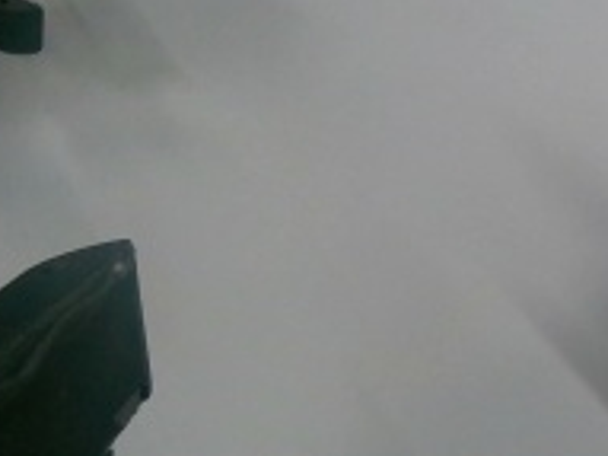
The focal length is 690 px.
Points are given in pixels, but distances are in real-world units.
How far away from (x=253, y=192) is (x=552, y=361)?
13.7cm

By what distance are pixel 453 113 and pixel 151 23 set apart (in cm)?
16.9

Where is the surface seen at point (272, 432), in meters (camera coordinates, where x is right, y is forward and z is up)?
(-0.009, 0.226, -0.065)

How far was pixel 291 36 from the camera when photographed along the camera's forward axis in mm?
353

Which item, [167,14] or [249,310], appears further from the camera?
[167,14]

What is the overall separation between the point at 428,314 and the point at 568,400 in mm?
56

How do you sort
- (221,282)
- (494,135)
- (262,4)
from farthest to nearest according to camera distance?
(262,4), (494,135), (221,282)

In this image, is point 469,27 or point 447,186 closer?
point 447,186

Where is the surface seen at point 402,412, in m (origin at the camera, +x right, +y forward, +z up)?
(0.032, 0.221, -0.060)

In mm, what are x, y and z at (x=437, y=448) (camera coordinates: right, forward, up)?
(42, 212, -68)

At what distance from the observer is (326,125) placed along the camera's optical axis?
309mm

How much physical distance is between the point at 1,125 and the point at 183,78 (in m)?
0.082

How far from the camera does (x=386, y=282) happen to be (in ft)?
0.832

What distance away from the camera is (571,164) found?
27.5 centimetres

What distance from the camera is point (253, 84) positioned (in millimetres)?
333

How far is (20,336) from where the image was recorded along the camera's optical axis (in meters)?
0.069

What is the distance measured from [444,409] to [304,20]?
0.222m

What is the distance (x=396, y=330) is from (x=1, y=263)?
6.11 inches

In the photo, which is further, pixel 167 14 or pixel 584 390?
pixel 167 14

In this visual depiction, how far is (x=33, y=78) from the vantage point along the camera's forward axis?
1.168ft

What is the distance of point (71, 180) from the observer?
0.310 meters

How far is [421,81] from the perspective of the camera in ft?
1.047

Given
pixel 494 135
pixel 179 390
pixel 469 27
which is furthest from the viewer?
pixel 469 27
